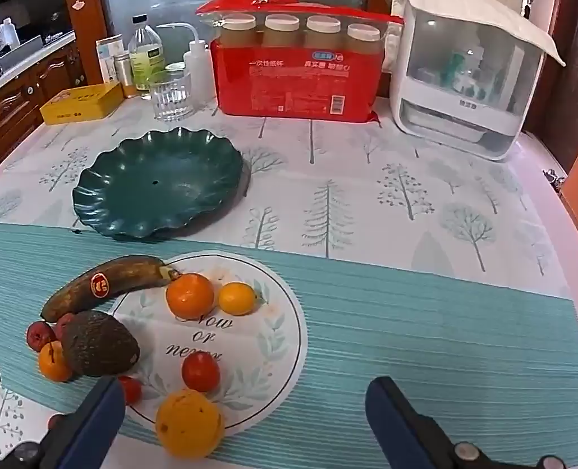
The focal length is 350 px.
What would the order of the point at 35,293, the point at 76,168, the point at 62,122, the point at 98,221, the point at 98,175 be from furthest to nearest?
the point at 62,122, the point at 76,168, the point at 98,175, the point at 98,221, the point at 35,293

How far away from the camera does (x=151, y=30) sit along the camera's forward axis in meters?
0.600

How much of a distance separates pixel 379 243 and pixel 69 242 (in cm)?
39.7

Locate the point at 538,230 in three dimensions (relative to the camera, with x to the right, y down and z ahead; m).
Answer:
(0.420, -0.024, 0.464)

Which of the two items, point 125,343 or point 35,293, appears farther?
point 35,293

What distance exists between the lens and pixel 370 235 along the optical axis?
1.373ft

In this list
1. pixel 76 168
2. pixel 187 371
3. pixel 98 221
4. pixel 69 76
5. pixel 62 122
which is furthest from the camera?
pixel 69 76

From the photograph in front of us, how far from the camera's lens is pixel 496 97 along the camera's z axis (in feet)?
1.631

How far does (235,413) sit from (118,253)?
0.238m

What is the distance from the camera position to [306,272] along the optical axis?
37.3 cm

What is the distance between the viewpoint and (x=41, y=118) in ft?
4.553

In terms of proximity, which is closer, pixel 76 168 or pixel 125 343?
pixel 125 343

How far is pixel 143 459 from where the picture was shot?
222mm

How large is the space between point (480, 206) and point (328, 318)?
33.4 centimetres

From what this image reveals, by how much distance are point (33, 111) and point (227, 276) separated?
5.550 feet

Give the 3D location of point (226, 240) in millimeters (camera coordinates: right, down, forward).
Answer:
(-73, 6, 398)

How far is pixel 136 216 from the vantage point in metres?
0.411

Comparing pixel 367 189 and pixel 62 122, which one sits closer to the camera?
pixel 367 189

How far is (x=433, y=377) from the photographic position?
29.5 cm

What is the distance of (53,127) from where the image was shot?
0.624m

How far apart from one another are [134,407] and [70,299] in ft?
0.431

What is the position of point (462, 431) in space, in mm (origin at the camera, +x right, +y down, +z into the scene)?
(173, 176, 257)

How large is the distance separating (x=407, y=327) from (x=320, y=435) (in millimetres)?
144
